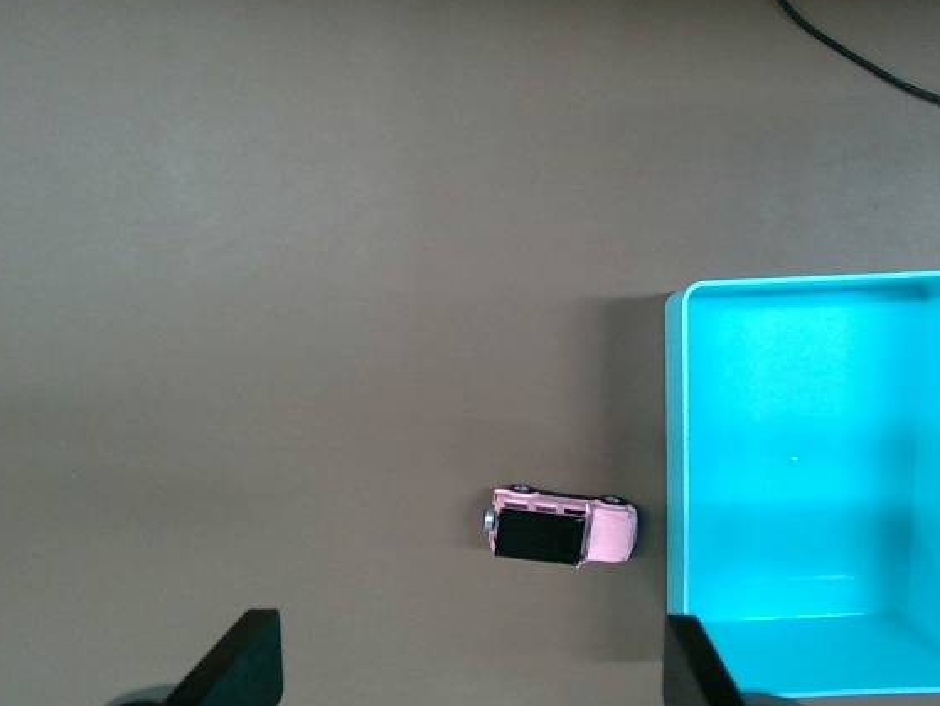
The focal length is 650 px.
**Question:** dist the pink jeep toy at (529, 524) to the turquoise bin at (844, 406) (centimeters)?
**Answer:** That's roughly 28.9 cm.

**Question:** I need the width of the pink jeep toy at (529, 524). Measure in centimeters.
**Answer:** I'd put it at 5.5 cm.

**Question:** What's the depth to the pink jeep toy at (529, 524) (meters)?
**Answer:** Around 0.528 m.

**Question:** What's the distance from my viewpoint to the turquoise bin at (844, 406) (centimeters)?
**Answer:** It's roughly 55.9 cm from the lens.

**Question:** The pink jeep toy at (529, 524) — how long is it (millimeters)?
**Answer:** Around 129 mm long.

